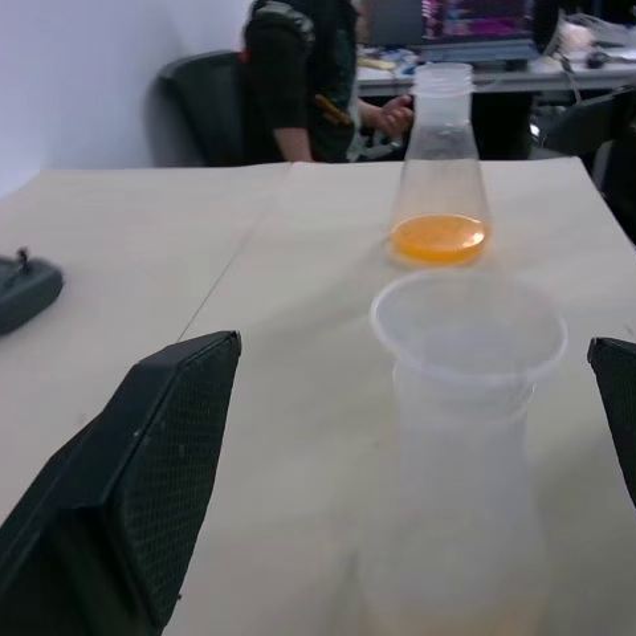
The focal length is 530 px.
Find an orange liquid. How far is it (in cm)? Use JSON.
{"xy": [439, 237], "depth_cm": 49.2}
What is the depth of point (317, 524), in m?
0.269
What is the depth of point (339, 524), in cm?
26.8
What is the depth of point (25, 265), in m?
0.470
